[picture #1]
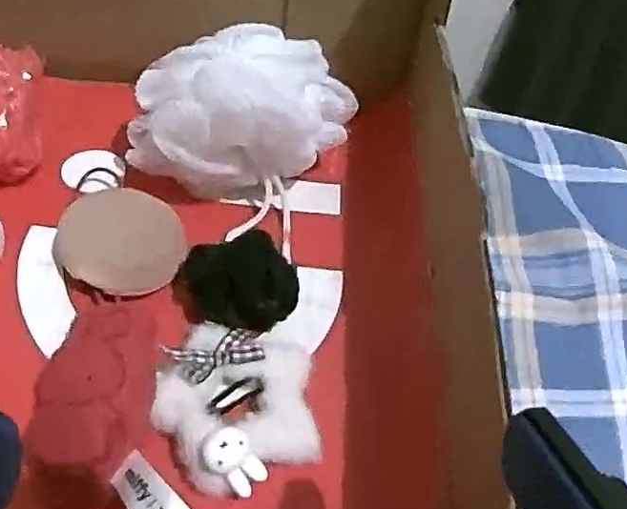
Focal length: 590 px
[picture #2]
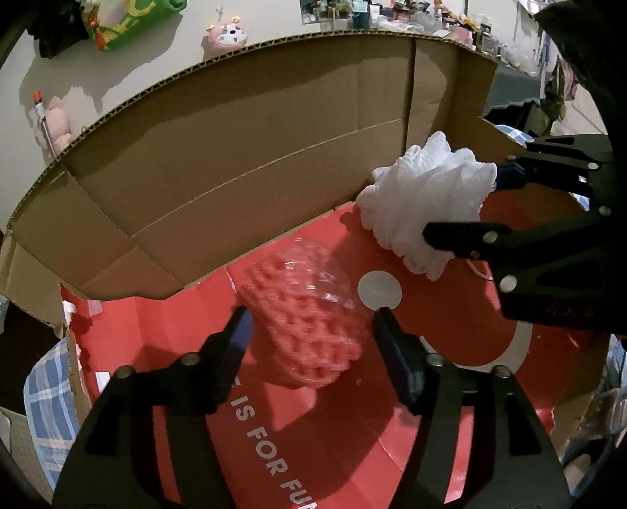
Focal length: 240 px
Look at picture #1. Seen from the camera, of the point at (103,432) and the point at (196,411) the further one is the point at (196,411).
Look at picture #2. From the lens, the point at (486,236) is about 89 millimeters away.
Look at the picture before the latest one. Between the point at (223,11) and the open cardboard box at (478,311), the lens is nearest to the open cardboard box at (478,311).
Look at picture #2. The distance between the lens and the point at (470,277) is 158 millimeters.
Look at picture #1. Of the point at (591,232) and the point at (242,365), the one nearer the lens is the point at (242,365).
